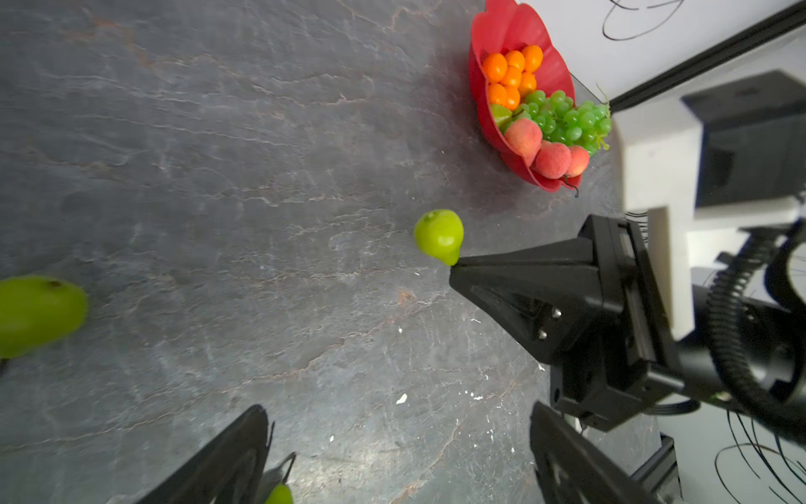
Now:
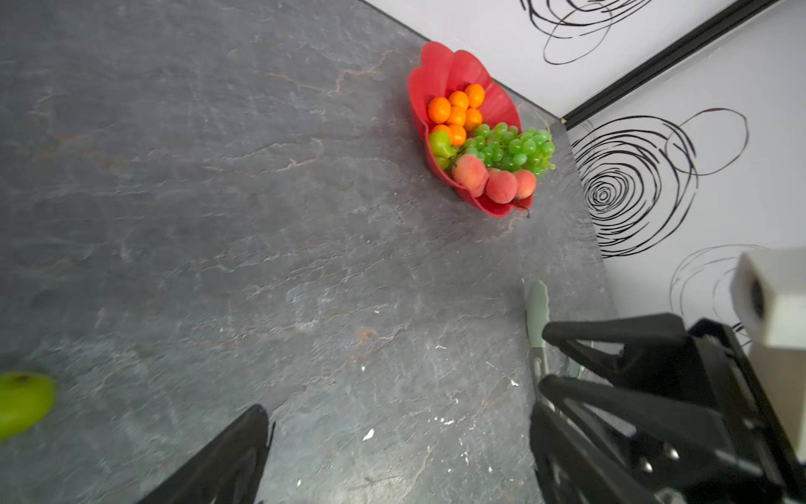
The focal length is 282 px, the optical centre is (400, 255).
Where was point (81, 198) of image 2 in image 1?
[118, 95]
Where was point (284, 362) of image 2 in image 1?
[323, 312]
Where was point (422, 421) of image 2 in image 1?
[453, 393]
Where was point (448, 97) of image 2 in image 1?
[505, 55]
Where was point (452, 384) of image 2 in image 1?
[484, 360]
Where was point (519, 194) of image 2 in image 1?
[569, 171]
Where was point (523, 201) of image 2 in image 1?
[571, 180]
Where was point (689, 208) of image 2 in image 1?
hidden
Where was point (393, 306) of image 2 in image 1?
[433, 271]
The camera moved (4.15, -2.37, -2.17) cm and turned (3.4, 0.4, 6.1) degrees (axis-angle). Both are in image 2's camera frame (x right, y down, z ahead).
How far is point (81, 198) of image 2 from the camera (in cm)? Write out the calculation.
In image 1: (118, 95)
Lens distortion: small, but non-square pixels can throw off triangulation
Depth ≈ 19.1 cm
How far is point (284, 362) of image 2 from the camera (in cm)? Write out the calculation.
In image 1: (323, 312)
Lens distortion: small
Corrected for the turn = (323, 312) rotated by (-3.4, -0.4, -6.1) degrees = (327, 338)
Disparity in x = 327 - 284 = 43 px
Pixels from centre = 327 - 400 = -73 px
Depth = (focal length × move right - pixels from centre × move ahead) / disparity = (282 × 4.15 - (-73) × (-2.17)) / 43 = (1170.3 - 158.41) / 43 = 1011.89 / 43 = 23.5 cm
